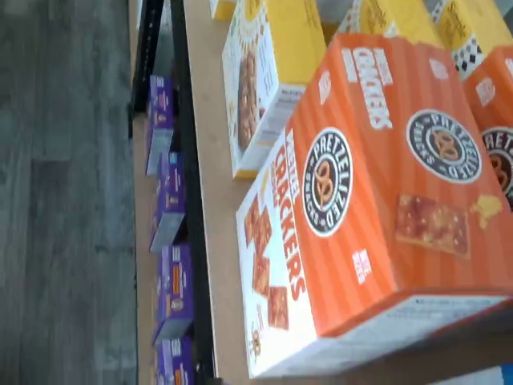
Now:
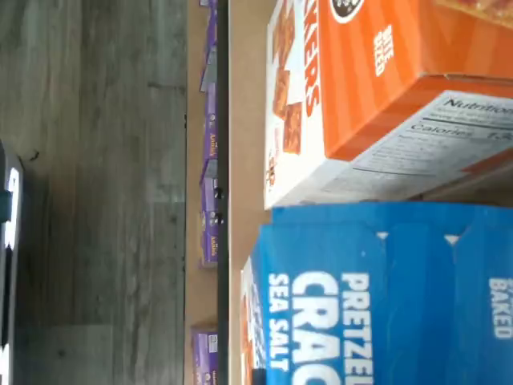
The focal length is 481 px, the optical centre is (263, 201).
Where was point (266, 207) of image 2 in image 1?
[253, 375]
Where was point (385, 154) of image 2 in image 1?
[366, 331]
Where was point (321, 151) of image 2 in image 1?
[312, 331]
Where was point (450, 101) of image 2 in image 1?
[416, 300]
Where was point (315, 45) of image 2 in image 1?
[295, 245]
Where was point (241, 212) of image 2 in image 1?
[230, 384]
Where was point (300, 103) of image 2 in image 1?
[284, 288]
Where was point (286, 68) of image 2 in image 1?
[265, 255]
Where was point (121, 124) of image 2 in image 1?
[68, 291]
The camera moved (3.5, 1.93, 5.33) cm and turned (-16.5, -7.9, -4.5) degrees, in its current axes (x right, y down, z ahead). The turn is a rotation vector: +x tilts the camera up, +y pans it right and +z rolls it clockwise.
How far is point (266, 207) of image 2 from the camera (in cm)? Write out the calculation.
Match in image 1: (253, 375)
Lens distortion: small
Corrected for the turn = (253, 375) rotated by (16.5, 7.9, 4.5) degrees = (311, 231)
Shift in x = 311 - 266 = 45 px
Pixels from centre = 311 - 263 = 48 px
Depth = (focal length × move right - pixels from centre × move ahead) / shift = (481 × 3.5 - 48 × 5.33) / 45 = (1683.5 - 255.84) / 45 = 1427.66 / 45 = 31.7 cm
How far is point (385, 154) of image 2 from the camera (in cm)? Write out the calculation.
Match in image 1: (366, 331)
Lens distortion: small
Corrected for the turn = (366, 331) rotated by (16.5, 7.9, 4.5) degrees = (428, 202)
Shift in y = 202 - 154 = 48 px
Pixels from centre = 202 - 201 = 1 px
Depth = (focal length × move down - pixels from centre × move ahead) / shift = (481 × 1.93 - 1 × 5.33) / 48 = (928.33 - 5.33) / 48 = 923 / 48 = 19.2 cm
